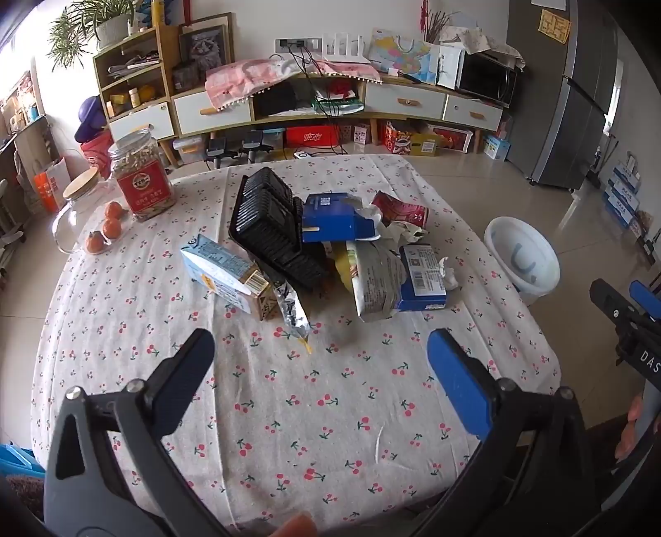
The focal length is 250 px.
If I drew a straight line from the light-blue carton at column 225, row 270 to the black plastic tray at column 268, row 223, how long would it be? Answer in a sentence.
The distance from the light-blue carton at column 225, row 270 to the black plastic tray at column 268, row 223 is 81 mm.
Compute the depth difference, the foil wrapper at column 294, row 311 minus point column 347, row 438. Answer in a sentence.
Measured from the camera, the foil wrapper at column 294, row 311 sits behind point column 347, row 438 by 55 mm.
What's the distance to the red-labelled jar at column 143, row 180 from the camera position? Answer in a sentence.
From where the picture was taken, the red-labelled jar at column 143, row 180 is about 333 mm away.
quick q: the cherry-print cloth at column 289, row 397 farther from cam than the light-blue carton at column 225, row 270?
nope
How far is it from the red-labelled jar at column 143, row 180 over to the cherry-print cloth at column 289, row 397? Answer in a sentence.
From the red-labelled jar at column 143, row 180 to the cherry-print cloth at column 289, row 397 it is 390 mm.
